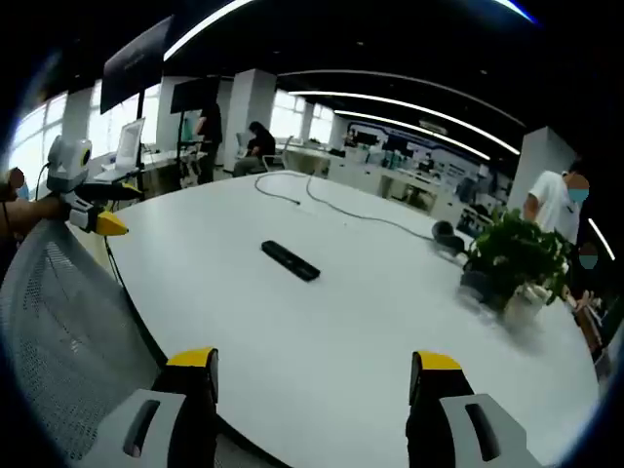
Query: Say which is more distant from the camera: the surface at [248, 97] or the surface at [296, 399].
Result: Looks like the surface at [248, 97].
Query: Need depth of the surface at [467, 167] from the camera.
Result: About 3.40 m from the camera.
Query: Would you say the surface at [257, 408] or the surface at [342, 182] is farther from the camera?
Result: It would be the surface at [342, 182].
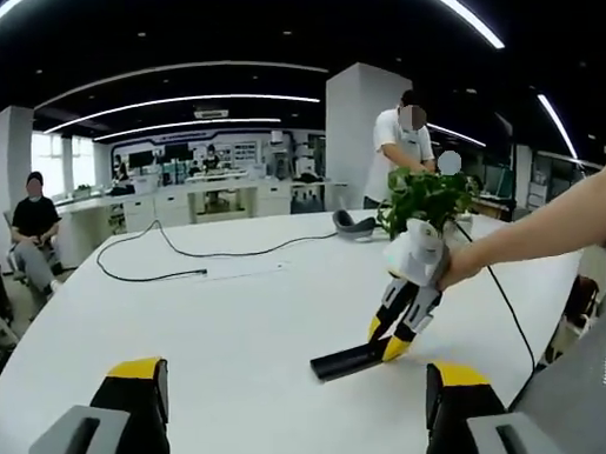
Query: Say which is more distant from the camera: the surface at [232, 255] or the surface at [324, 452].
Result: Looks like the surface at [232, 255].
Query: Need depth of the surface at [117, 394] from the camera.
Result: About 0.06 m from the camera.
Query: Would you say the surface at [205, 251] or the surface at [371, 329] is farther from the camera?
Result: It would be the surface at [205, 251].
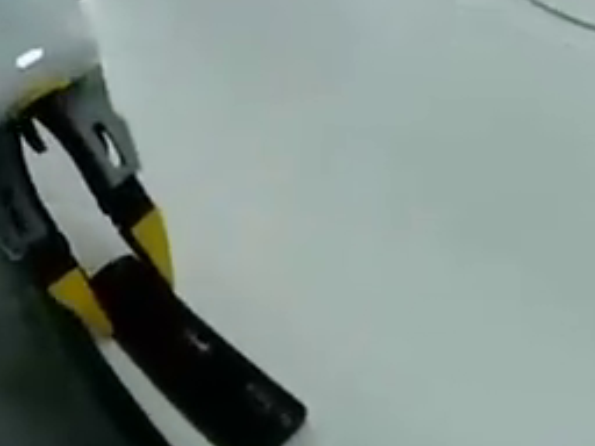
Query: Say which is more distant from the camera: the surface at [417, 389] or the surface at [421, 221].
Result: Looks like the surface at [421, 221].
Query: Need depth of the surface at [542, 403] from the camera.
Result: About 0.22 m from the camera.
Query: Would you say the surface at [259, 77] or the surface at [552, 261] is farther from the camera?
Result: It would be the surface at [259, 77].
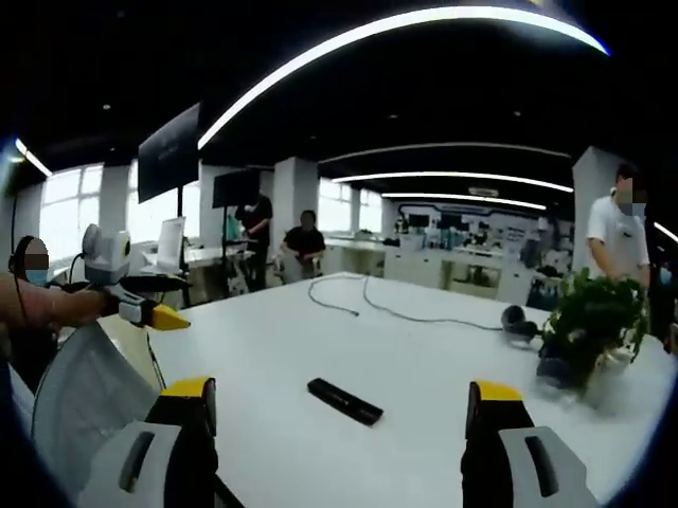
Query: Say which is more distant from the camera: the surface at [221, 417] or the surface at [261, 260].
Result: Looks like the surface at [261, 260].
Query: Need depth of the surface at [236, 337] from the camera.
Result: About 0.56 m from the camera.
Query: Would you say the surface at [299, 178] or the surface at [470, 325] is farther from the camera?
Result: It would be the surface at [299, 178].
